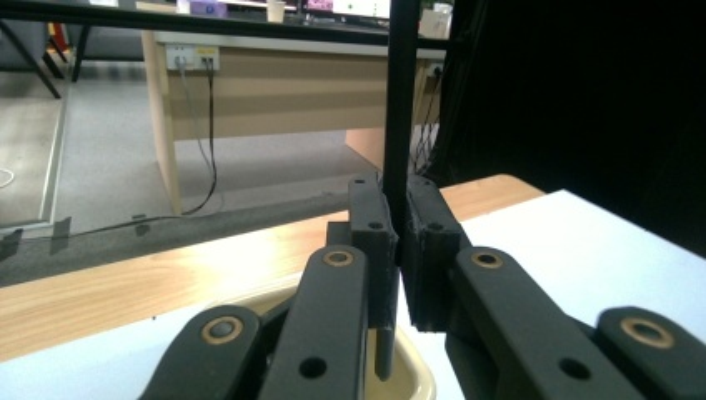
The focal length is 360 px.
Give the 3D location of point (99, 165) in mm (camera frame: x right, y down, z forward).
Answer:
(-1309, -177, 1848)

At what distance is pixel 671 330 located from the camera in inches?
2.26

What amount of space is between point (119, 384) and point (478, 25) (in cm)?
146.4

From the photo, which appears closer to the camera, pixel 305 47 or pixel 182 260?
pixel 182 260

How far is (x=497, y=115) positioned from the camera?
4.431 feet

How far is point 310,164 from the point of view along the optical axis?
2.155 metres

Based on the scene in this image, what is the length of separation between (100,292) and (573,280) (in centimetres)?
46.2

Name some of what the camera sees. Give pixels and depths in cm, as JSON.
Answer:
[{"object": "thin black stick", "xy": [400, 100], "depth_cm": 8.7}]

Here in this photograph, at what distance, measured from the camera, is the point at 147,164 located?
1.922 meters

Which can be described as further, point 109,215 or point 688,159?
point 109,215

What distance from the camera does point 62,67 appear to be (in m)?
3.111

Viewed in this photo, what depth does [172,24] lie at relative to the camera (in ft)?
2.691

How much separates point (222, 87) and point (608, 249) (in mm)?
1322

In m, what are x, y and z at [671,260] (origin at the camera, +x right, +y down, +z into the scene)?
(0.391, 0.074, 0.440)

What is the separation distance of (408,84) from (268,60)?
1.460 metres

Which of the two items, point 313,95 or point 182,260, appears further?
point 313,95

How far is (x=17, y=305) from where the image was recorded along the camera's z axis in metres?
0.290

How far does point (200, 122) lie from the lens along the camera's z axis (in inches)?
54.91
